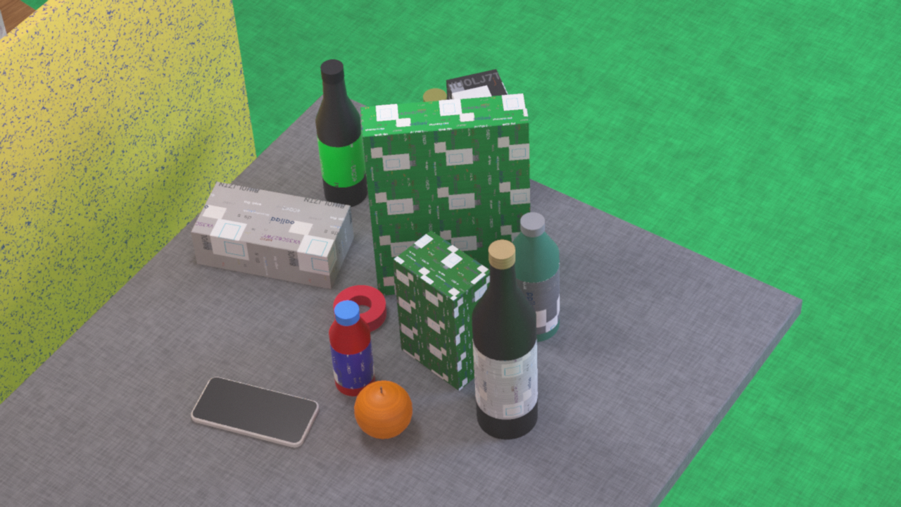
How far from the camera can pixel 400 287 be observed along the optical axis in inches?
97.57

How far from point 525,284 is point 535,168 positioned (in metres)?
1.262

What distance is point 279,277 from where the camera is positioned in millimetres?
2664

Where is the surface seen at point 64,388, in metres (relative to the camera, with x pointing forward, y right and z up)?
(2.554, -0.491, -0.171)

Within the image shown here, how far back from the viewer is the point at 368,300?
2.617 meters

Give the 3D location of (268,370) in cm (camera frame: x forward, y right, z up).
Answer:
(256.0, -23.2, -14.9)

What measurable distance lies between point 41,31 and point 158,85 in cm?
29.6

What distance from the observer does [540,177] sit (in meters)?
3.724

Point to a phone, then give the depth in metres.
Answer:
(255,412), 2.504 metres

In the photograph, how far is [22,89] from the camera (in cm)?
261.3

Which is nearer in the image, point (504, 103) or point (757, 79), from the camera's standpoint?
point (504, 103)

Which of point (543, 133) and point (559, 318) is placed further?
point (543, 133)

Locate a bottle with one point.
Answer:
[340, 140]

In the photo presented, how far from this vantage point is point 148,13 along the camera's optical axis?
2.779 metres

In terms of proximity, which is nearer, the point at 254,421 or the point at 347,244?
the point at 254,421

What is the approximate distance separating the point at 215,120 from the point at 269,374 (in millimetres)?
606

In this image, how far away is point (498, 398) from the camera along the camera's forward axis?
2.412m

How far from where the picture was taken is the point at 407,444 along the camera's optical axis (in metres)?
2.470

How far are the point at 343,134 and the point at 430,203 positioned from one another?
0.658 feet
